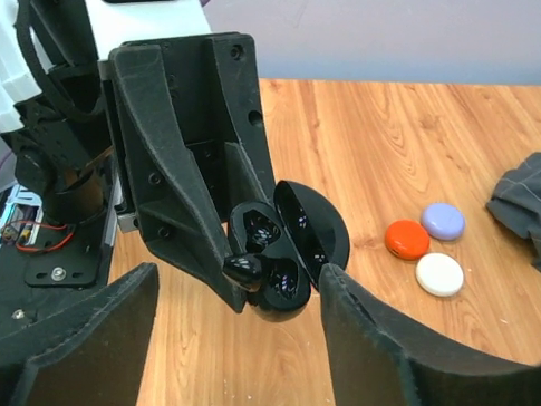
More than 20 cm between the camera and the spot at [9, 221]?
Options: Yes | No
Yes
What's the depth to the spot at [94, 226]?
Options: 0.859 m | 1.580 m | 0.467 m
0.467 m
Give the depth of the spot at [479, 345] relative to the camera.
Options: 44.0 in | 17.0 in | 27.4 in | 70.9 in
17.0 in
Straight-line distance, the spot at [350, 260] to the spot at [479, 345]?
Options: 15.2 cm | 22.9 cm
15.2 cm
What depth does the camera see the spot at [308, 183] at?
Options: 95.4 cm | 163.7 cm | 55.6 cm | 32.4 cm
55.6 cm
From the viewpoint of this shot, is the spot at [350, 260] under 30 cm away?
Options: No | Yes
No
